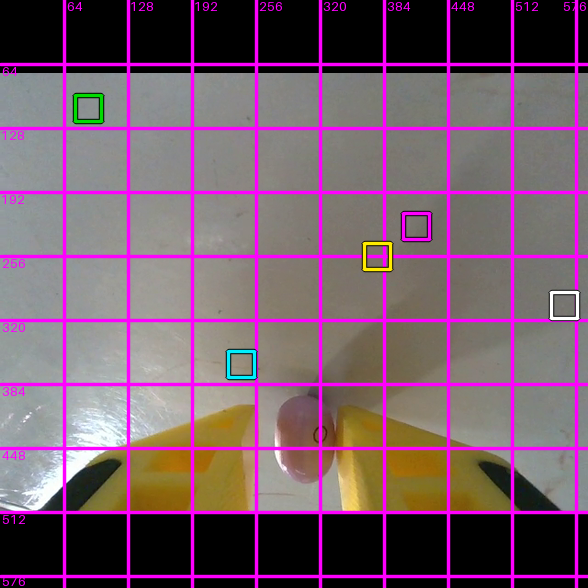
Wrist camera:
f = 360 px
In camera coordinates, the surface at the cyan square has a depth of 3.9 inches.
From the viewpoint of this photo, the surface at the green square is 2.7 inches away.
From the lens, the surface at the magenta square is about 2.7 inches away.
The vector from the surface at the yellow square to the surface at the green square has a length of 2.5 inches.
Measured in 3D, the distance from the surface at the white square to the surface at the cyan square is 2.9 inches.
